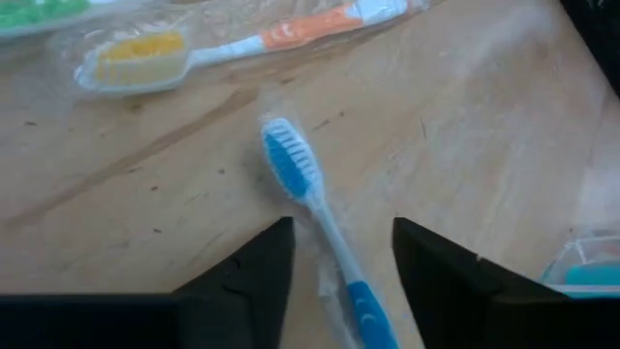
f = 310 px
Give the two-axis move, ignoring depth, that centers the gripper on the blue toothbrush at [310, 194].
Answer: 1.1 cm left; 1.6 cm up
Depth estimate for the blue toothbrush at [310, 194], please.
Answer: 9.8 cm
